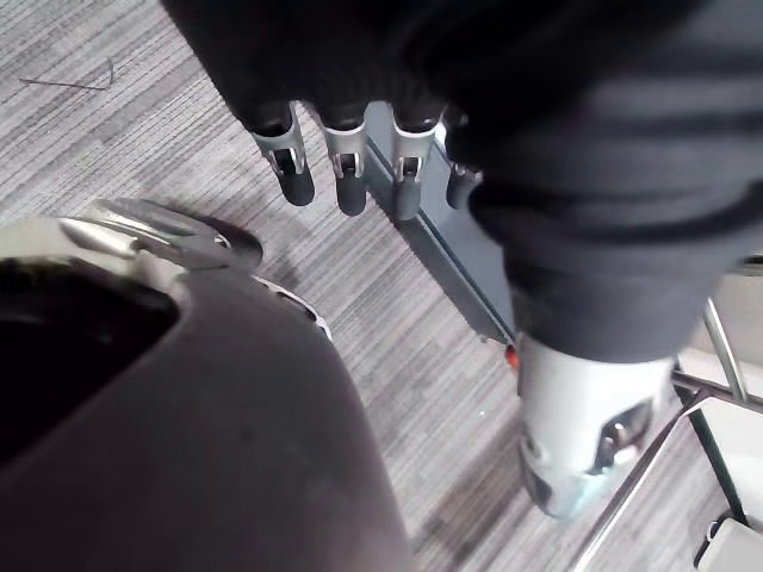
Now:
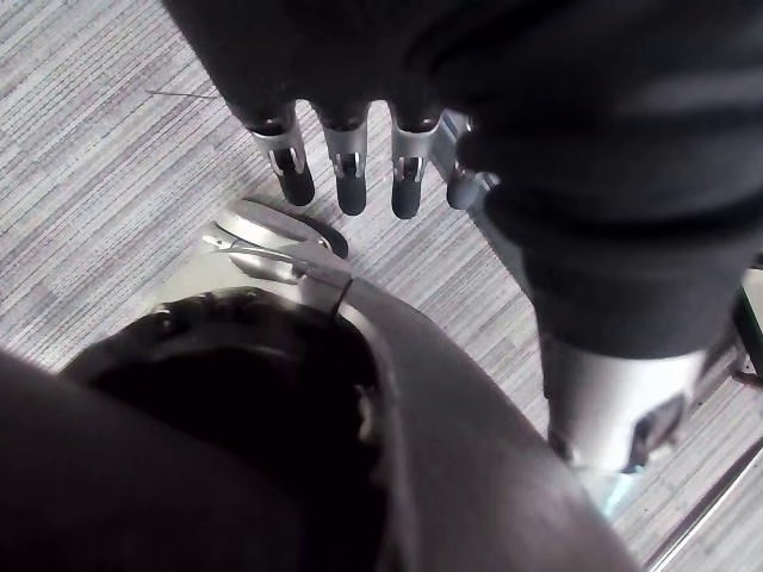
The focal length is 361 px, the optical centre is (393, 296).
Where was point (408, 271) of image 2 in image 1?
[330, 275]
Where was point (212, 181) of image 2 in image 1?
[100, 179]
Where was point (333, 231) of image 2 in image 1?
[243, 234]
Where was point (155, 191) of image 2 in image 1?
[31, 189]
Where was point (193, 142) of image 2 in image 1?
[77, 136]
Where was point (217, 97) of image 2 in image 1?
[107, 88]
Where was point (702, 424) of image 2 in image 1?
hidden
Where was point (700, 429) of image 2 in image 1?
hidden
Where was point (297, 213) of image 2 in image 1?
[201, 215]
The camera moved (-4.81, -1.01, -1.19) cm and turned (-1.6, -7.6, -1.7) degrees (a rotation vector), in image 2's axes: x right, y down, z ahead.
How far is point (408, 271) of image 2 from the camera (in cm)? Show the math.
In image 1: (330, 275)
Lens distortion: small
Corrected for the turn = (330, 275) rotated by (1.6, 7.6, 1.7) degrees = (379, 264)
Shift in x = 379 - 408 = -29 px
Pixels from centre = 379 - 393 = -14 px
Depth = (focal length · move right - pixels from centre · move ahead) / shift = (361 · (-4.81) - (-14) · (-1.19)) / (-29) = (-1736.41 - 16.66) / (-29) = -1753.07 / (-29) = 60.5 cm
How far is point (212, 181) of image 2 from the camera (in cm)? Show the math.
In image 1: (100, 179)
Lens distortion: small
Corrected for the turn = (100, 179) rotated by (1.6, 7.6, 1.7) degrees = (173, 172)
Shift in x = 173 - 212 = -39 px
Pixels from centre = 173 - 393 = -220 px
Depth = (focal length · move right - pixels from centre · move ahead) / shift = (361 · (-4.81) - (-220) · (-1.19)) / (-39) = (-1736.41 - 261.8) / (-39) = -1998.21 / (-39) = 51.2 cm
